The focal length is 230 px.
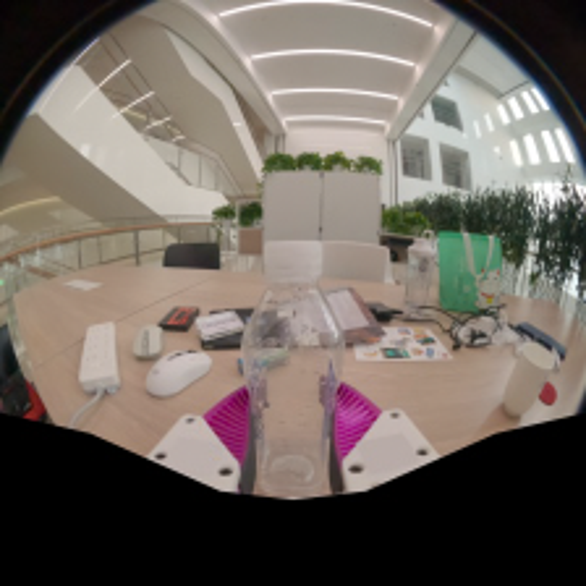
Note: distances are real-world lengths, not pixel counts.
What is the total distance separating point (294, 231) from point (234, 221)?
961 millimetres

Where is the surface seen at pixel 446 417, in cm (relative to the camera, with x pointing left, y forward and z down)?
(-20.5, 22.0, 17.0)

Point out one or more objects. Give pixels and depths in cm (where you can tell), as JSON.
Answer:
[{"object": "wooden table", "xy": [66, 315]}, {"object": "green translucent container", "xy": [464, 270], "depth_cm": 56.5}, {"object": "clear plastic bottle", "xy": [294, 393]}, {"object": "keyboard", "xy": [349, 315], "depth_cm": 51.2}, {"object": "white computer mouse", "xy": [179, 372], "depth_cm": 28.8}, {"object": "white box", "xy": [100, 357]}]

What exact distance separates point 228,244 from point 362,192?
213.5 cm

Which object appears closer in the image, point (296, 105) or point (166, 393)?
point (166, 393)

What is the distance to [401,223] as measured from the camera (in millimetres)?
2802

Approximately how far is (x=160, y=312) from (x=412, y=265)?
72.7 cm

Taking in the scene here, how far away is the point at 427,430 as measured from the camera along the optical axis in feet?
0.676

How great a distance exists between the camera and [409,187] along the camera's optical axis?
6276 mm

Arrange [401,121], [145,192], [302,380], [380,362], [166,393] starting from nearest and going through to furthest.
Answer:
[302,380] → [166,393] → [380,362] → [145,192] → [401,121]

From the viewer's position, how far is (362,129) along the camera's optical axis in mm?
6445

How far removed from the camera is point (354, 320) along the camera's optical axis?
0.488m

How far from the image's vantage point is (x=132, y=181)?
2.310 m

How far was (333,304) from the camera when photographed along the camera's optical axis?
22.39 inches

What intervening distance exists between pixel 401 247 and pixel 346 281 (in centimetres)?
248.8

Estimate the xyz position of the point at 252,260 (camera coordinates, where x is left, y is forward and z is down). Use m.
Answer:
(0.613, 3.284, -0.459)

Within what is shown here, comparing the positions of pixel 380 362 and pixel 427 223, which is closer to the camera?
pixel 380 362

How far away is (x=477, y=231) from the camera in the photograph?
2.558 m
